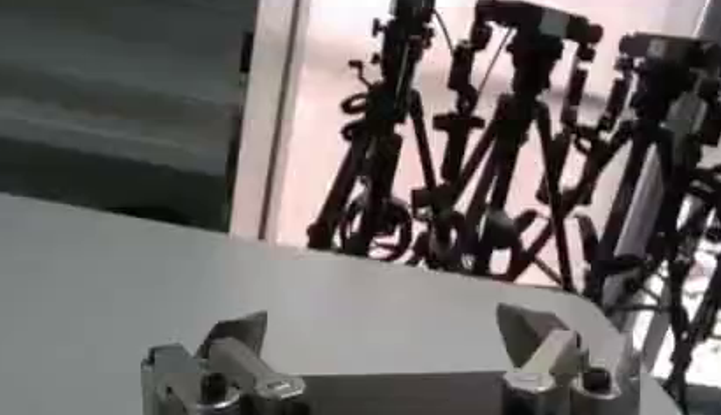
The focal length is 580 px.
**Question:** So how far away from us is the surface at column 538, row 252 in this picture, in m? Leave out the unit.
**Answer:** 1.386

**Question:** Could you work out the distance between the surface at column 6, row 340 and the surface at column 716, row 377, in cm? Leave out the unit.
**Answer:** 211.8

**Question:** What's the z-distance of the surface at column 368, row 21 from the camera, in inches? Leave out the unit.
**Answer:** 55.3

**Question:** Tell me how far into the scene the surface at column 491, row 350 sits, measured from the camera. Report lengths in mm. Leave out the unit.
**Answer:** 426

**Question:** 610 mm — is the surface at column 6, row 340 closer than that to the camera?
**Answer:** Yes

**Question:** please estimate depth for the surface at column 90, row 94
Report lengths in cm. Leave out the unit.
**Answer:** 122.0

